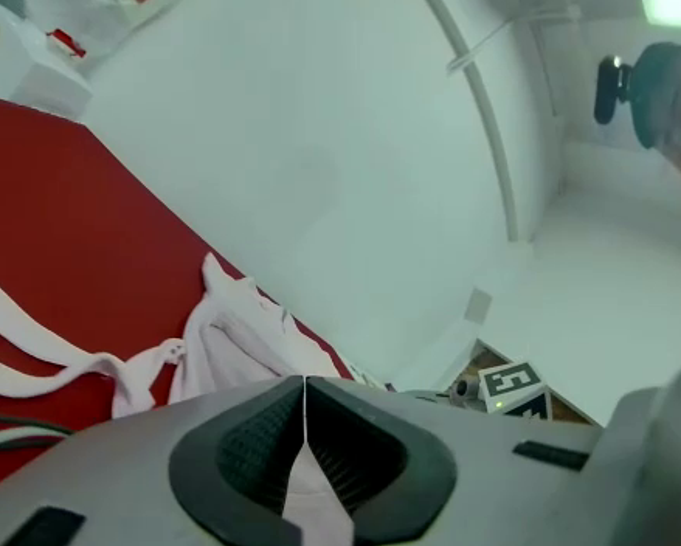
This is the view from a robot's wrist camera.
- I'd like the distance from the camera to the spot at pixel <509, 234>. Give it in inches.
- ~61.0 inches
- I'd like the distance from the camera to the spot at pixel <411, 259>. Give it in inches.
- ~43.6 inches
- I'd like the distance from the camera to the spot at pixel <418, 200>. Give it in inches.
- ~39.2 inches
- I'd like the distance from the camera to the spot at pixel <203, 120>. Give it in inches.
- ~19.8 inches
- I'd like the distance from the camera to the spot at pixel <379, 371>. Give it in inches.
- ~52.3 inches
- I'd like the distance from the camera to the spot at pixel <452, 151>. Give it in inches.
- ~39.5 inches
